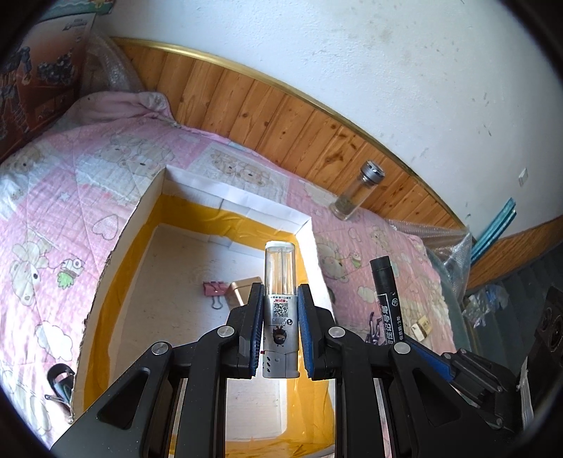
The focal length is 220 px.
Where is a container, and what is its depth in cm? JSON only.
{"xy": [370, 177], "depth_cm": 51.9}
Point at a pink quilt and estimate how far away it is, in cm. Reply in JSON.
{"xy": [124, 150], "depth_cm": 37.6}
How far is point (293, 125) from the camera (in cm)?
55.9
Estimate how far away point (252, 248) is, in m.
0.36
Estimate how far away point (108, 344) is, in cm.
14.8
